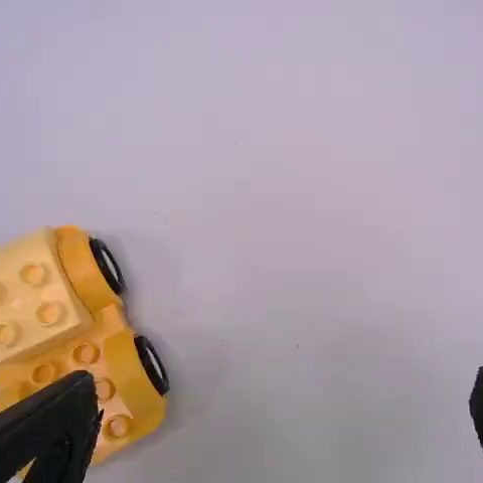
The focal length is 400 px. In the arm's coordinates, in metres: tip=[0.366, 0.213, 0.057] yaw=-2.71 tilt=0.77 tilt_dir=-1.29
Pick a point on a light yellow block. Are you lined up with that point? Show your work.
Light yellow block: at (24, 306)
Going straight down, the gripper lands at: (257, 382)
Gap right in the image ~ -0.089 m
Gap up in the image ~ 0.027 m
Image right, in the arm's axes = (cos(yaw), sin(yaw)) = (cos(-2.71), sin(-2.71)) = (-0.908, -0.418)
Image up, in the arm's axes = (-sin(yaw), cos(yaw)) = (0.418, -0.908)
Move = gap right * image right + gap up * image up = -0.089 * (-0.908, -0.418) + 0.027 * (0.418, -0.908) = (0.092, 0.013) m
Goal = tip + move = (0.366, 0.213) + (0.092, 0.013) = (0.458, 0.226) m
Length of the move = sqrt(0.092**2 + 0.013**2) = 0.093 m
Lined up (within 0.02 m)? 0.093 >= 0.02, so no
